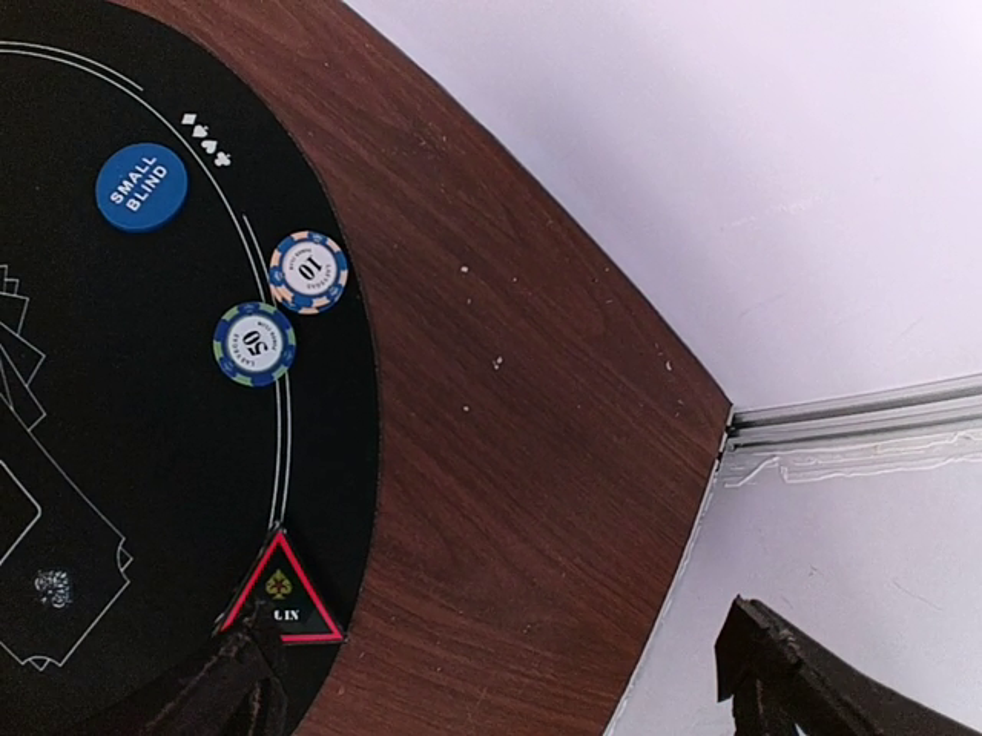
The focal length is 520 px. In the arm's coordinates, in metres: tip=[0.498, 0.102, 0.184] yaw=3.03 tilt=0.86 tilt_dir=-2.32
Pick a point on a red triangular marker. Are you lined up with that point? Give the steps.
Red triangular marker: pixel (278, 581)
Spot straight below the gripper: (309, 551)
Error right in the picture ≈ -0.018 m
Error up in the picture ≈ -0.013 m
Picture right, in the arm's axes = (cos(yaw), sin(yaw)) = (cos(3.03), sin(3.03)) = (-0.994, 0.111)
Picture up, in the arm's axes = (-sin(yaw), cos(yaw)) = (-0.111, -0.994)
Move = error right * picture right + error up * picture up = -0.018 * (-0.994, 0.111) + (-0.013) * (-0.111, -0.994) = (0.019, 0.011) m
Goal = tip + move = (0.498, 0.102) + (0.019, 0.011) = (0.517, 0.113) m
Distance to move = sqrt(0.019^2 + 0.011^2) = 0.022 m
Lined up (within 0.02 m)? 0.022 >= 0.02, so no
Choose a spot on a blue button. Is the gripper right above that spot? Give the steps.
Blue button: pixel (141, 187)
Spot straight below the gripper: (309, 551)
Error right in the picture ≈ -0.103 m
Error up in the picture ≈ 0.166 m
Picture right, in the arm's axes = (cos(yaw), sin(yaw)) = (cos(3.03), sin(3.03)) = (-0.994, 0.111)
Picture up, in the arm's axes = (-sin(yaw), cos(yaw)) = (-0.111, -0.994)
Move = error right * picture right + error up * picture up = -0.103 * (-0.994, 0.111) + 0.166 * (-0.111, -0.994) = (0.084, -0.176) m
Goal = tip + move = (0.498, 0.102) + (0.084, -0.176) = (0.582, -0.074) m
Distance to move = sqrt(0.084^2 + (-0.176)^2) = 0.195 m
Lined up (within 0.02 m)? 0.195 >= 0.02, so no
